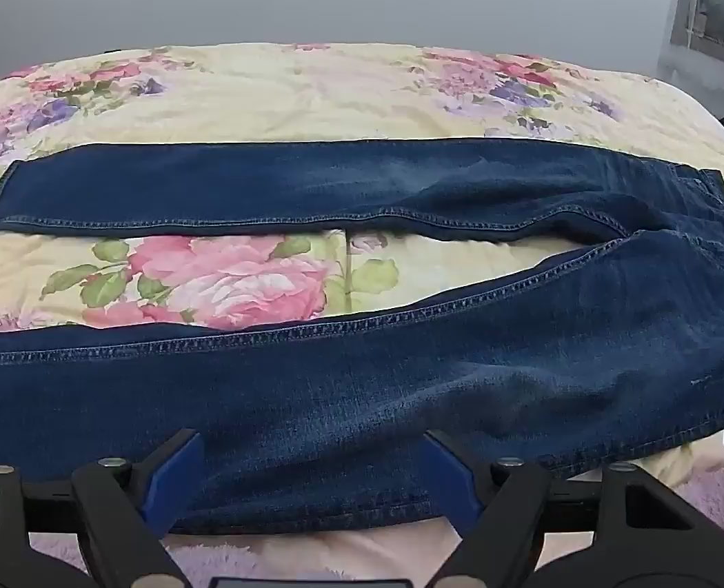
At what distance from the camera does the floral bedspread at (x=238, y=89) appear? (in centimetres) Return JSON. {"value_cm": 77.7}
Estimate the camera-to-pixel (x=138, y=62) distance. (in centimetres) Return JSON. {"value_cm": 94.1}
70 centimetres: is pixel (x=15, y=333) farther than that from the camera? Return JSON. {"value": false}
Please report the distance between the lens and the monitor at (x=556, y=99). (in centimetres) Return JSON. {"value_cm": null}
